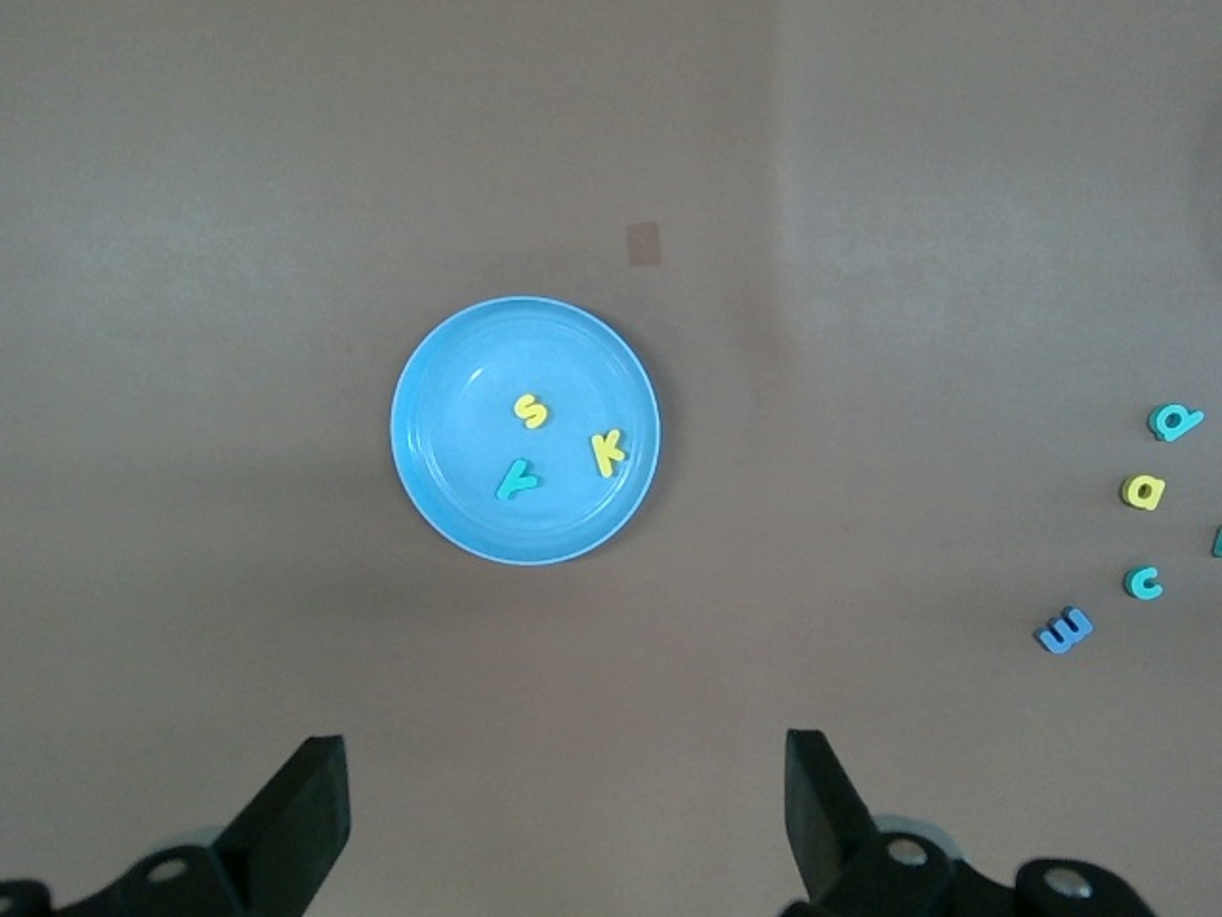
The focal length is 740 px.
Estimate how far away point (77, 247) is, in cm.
55.3
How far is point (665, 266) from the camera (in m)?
0.54
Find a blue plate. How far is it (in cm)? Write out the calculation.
Position in the image: (516, 396)
Edges: (406, 370), (647, 491)
Span in the image = √((647 - 406)² + (491 - 370)²) = 270 px
Real span ≈ 19.6 cm
Depth = focal length × real span / span in the image = 740 × 19.6 / 270 = 53.7 cm
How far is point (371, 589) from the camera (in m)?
0.59
